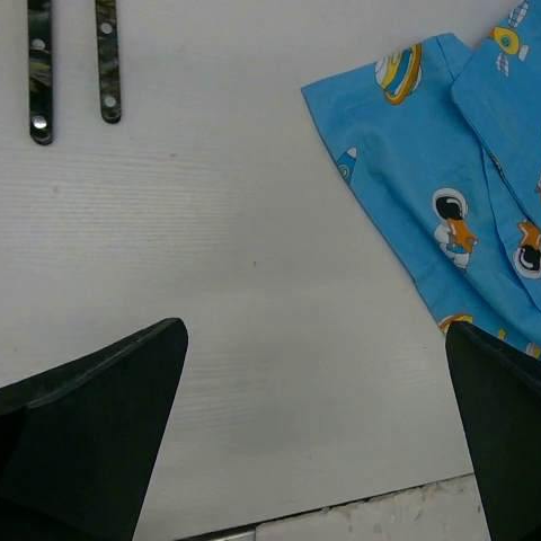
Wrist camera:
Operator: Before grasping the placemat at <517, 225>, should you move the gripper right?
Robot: yep
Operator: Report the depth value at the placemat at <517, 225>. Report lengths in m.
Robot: 0.400
